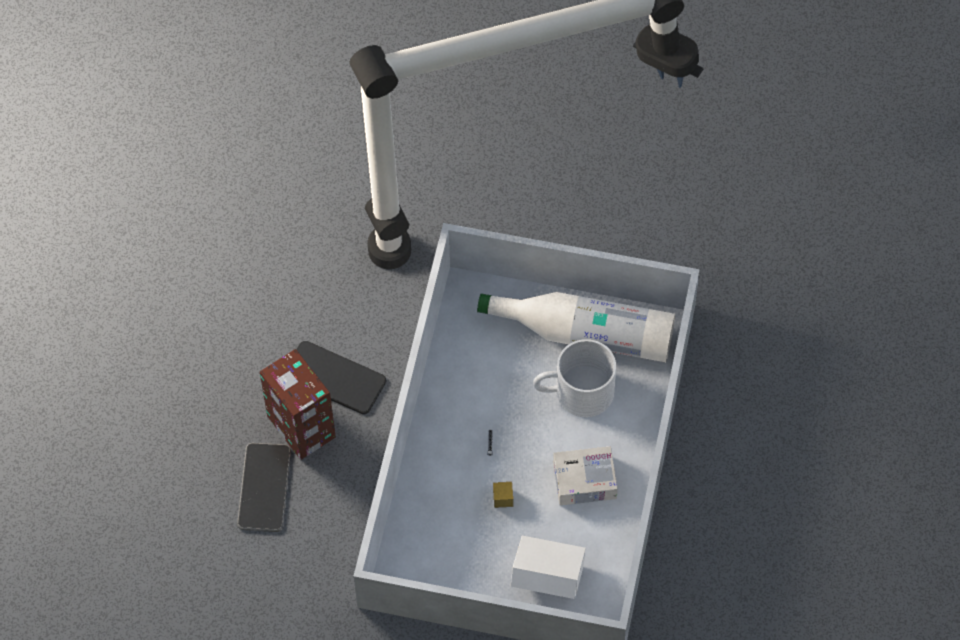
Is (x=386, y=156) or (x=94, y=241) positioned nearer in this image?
(x=386, y=156)

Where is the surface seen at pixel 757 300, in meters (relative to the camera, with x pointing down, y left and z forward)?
(-0.030, -0.434, 4.468)

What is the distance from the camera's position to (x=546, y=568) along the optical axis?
4.190 m

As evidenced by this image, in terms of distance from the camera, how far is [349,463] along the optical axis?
14.252ft

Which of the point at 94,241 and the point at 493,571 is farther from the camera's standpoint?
the point at 94,241

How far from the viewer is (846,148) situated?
4.595 metres

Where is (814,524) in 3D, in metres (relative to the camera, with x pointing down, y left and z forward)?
(0.307, -0.502, 4.289)

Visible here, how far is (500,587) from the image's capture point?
167.06 inches

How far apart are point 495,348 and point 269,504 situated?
0.432m

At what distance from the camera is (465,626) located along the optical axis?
4.208m

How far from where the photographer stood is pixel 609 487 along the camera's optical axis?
4278mm

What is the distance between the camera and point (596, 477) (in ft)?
14.060

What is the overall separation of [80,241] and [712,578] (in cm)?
113.8

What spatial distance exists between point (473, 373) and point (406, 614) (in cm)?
41.3

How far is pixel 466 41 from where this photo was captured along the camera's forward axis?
161.03 inches

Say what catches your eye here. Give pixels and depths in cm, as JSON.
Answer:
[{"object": "phone", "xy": [344, 377], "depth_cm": 440.3}, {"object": "mug", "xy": [583, 378], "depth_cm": 439.9}]

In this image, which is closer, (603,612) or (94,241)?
(603,612)

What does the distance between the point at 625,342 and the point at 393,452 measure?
40.9 cm
